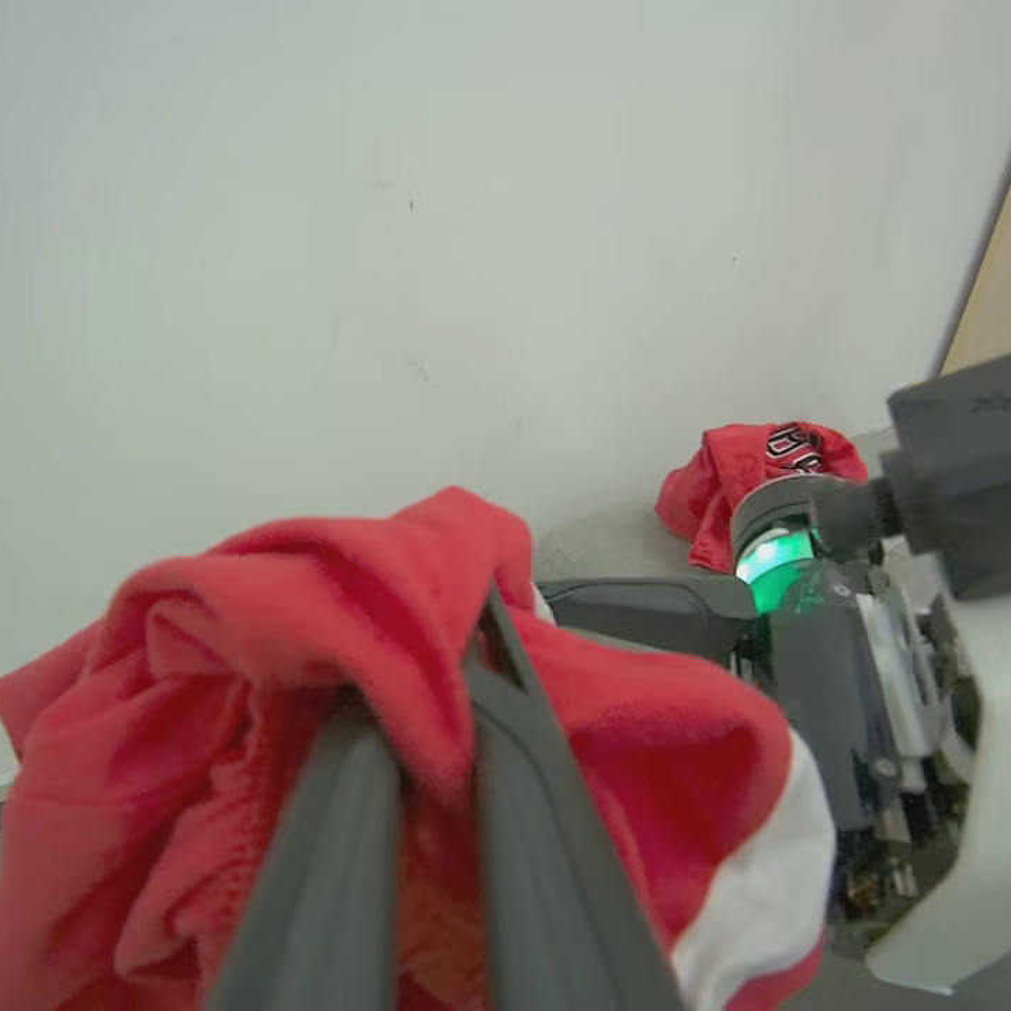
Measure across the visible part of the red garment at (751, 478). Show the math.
True size ~ 14.1 cm
Edges: (674, 532), (824, 428)
Size in pixels = sqrt((824 - 674)**2 + (532 - 428)**2) = 183 px
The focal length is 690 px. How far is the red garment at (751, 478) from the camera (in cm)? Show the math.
Distance from the camera = focal length * true size / size in pixels = 690 * 14.1 / 183 = 53.2 cm
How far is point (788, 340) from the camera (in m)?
1.133
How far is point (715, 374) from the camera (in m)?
1.061
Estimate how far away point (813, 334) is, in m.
1.167
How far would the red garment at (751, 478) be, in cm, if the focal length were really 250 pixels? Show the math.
Distance from the camera = focal length * true size / size in pixels = 250 * 14.1 / 183 = 19.3 cm
